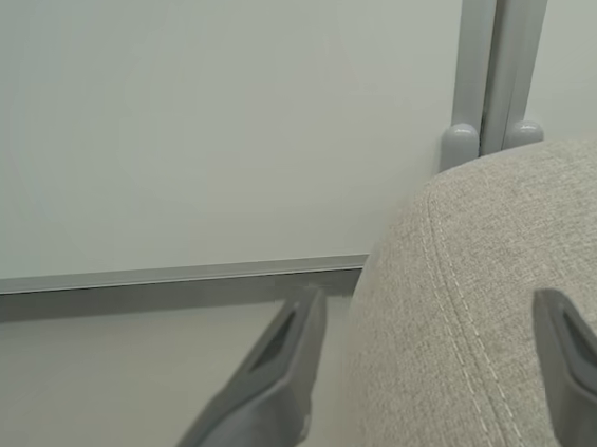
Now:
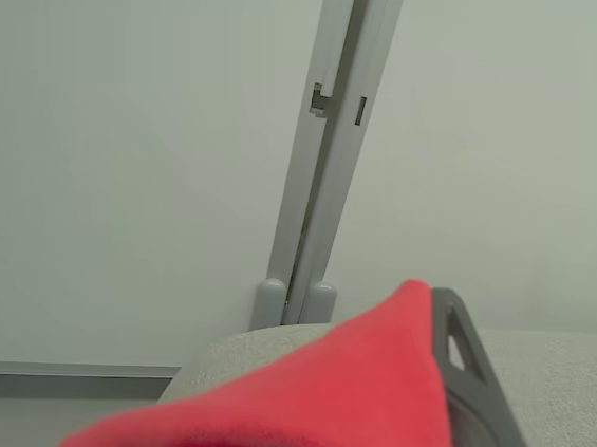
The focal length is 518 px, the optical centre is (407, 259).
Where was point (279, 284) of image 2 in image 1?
[469, 130]
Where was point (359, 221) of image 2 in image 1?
[570, 19]
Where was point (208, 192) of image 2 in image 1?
[364, 10]
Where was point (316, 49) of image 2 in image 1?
out of view
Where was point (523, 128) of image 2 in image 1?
out of view
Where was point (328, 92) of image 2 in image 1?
out of view
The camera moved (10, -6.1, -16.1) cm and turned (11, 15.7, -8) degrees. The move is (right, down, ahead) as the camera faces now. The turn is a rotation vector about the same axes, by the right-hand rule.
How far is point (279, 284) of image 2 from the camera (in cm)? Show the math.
In image 1: (469, 130)
Lens distortion: small
With the camera's turn undone = (469, 130) rotated by (-11, -15.7, 8) degrees = (337, 232)
Parallax in x = 337 - 279 = 58 px
Pixels from centre = 337 - 407 = -70 px
Depth = (focal length · move right - pixels from centre · move ahead) / parallax = (518 · 10 - (-70) · (-16.1)) / 58 = (5180 - 1127) / 58 = 4053 / 58 = 69.9 cm
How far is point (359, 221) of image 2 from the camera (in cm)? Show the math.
In image 1: (570, 19)
Lens distortion: small
With the camera's turn undone = (570, 19) rotated by (-11, -15.7, 8) degrees = (439, 153)
Parallax in x = 439 - 359 = 80 px
Pixels from centre = 439 - 407 = 32 px
Depth = (focal length · move right - pixels from centre · move ahead) / parallax = (518 · 10 - 32 · (-16.1)) / 80 = (5180 - (-515.2)) / 80 = 5695.2 / 80 = 71.2 cm
